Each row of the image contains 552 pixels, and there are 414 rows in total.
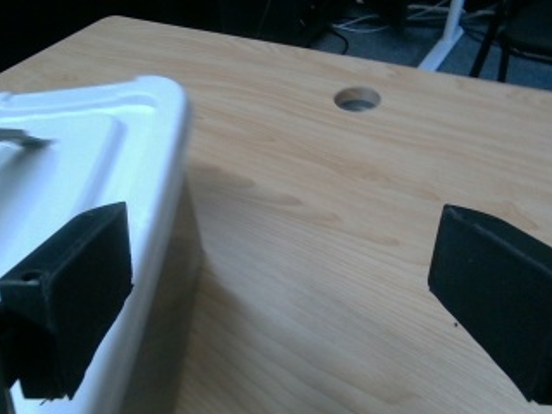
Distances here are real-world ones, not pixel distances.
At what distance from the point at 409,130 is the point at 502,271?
324 mm

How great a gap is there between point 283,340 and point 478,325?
0.578 ft

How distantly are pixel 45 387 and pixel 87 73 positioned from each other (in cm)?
58.6

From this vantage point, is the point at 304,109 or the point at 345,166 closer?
the point at 345,166

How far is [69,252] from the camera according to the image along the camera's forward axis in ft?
0.217

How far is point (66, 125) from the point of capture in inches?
7.92

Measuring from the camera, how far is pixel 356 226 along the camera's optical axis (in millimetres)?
303

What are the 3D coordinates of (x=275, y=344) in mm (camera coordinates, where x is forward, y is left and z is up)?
(244, 1, -89)

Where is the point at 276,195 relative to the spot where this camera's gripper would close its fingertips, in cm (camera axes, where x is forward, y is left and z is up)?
(22.1, -0.1, 1.6)

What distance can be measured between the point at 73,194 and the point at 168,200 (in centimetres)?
4.6

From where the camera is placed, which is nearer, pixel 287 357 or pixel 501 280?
pixel 501 280

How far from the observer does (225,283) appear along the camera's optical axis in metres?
0.277

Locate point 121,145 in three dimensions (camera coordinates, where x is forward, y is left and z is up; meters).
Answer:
(0.188, 0.080, 0.032)

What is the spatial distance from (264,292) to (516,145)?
26.1cm

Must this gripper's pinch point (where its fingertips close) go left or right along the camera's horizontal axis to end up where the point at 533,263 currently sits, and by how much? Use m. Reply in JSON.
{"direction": "right", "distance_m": 0.047}

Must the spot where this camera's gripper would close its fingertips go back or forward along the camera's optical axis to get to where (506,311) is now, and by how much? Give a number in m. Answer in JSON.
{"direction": "back", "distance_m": 0.036}

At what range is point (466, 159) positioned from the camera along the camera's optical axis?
0.344m

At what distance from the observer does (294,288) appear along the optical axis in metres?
0.270

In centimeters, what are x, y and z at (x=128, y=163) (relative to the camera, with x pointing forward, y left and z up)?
(17.8, 7.2, 2.2)

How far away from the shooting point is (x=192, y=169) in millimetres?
366

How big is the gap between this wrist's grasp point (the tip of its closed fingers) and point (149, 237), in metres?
0.056

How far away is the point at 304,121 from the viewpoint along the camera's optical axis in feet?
1.321

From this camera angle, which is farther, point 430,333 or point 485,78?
point 485,78

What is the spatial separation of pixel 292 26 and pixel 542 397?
1.788 metres

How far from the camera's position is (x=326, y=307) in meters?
0.259

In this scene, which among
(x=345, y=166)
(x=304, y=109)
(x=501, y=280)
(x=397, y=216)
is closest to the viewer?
(x=501, y=280)

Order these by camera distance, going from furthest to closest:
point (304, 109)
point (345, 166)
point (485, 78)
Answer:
1. point (485, 78)
2. point (304, 109)
3. point (345, 166)
